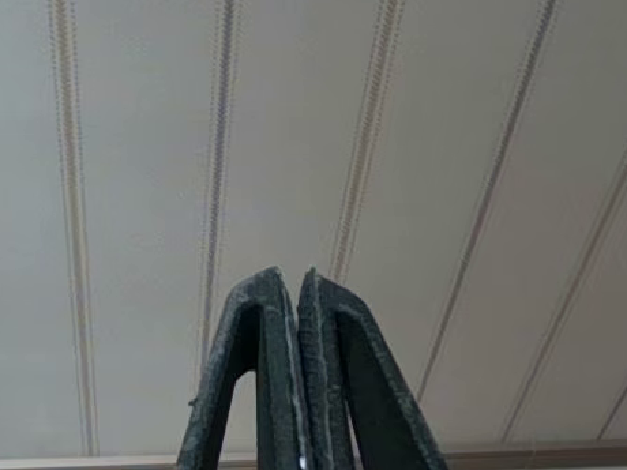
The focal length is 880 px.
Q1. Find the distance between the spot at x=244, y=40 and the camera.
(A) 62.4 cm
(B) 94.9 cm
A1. A

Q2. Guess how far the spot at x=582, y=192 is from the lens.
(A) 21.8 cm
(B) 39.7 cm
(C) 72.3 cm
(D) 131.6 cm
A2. C

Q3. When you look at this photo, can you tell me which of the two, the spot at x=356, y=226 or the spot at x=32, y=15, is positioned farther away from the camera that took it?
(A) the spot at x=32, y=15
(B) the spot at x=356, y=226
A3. B

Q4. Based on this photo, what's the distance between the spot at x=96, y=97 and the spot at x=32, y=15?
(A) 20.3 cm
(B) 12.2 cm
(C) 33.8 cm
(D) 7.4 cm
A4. D

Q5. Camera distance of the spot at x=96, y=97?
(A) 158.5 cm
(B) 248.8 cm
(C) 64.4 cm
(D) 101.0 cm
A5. C

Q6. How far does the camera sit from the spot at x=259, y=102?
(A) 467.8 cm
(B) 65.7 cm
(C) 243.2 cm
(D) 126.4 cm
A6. B

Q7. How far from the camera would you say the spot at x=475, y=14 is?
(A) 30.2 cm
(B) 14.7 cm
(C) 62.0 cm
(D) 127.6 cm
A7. C

